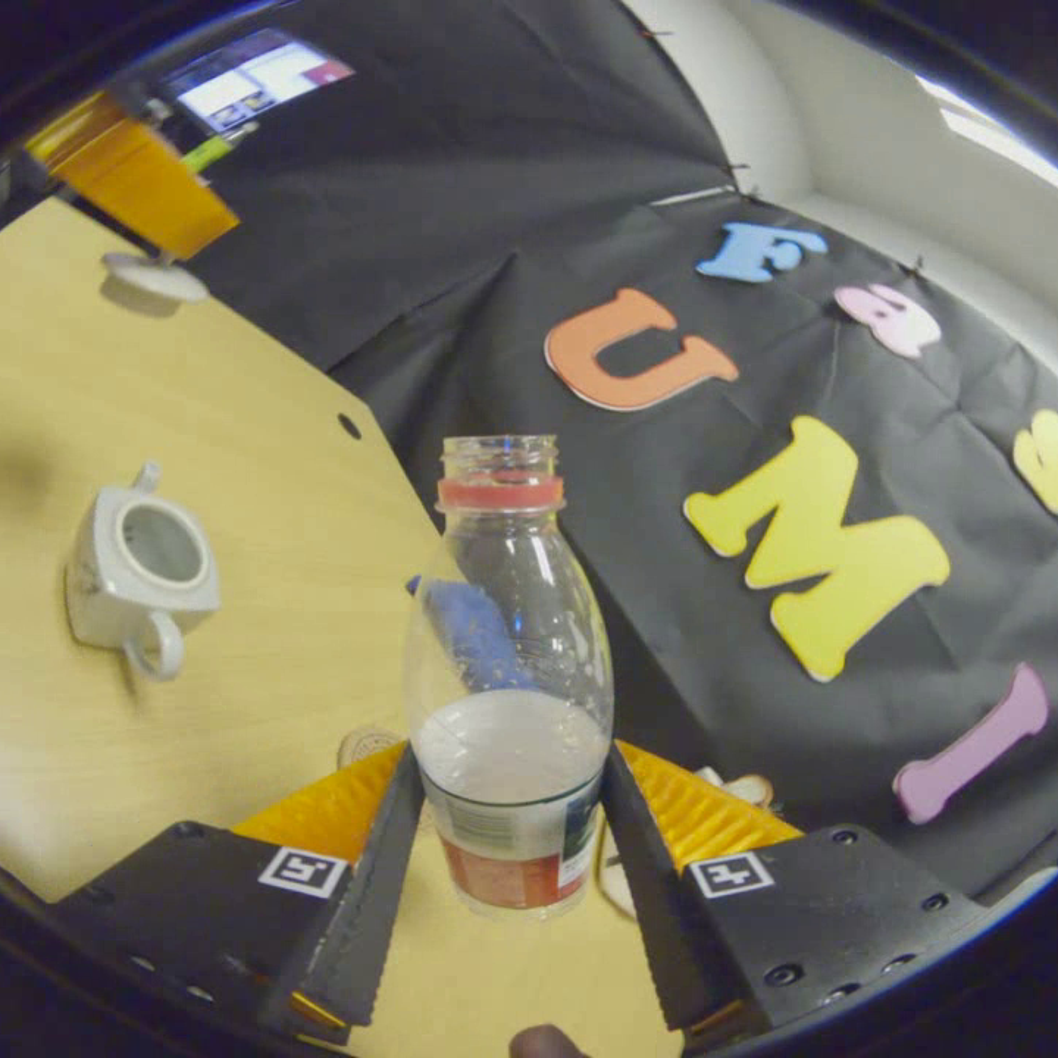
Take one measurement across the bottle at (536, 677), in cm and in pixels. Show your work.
Actual size ≈ 5.3 cm
Edges: (406, 677), (612, 677)
Size in pixels = 612 − 406 = 206 px
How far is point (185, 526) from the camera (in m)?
0.18
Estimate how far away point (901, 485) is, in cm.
58.7
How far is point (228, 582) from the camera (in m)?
0.29
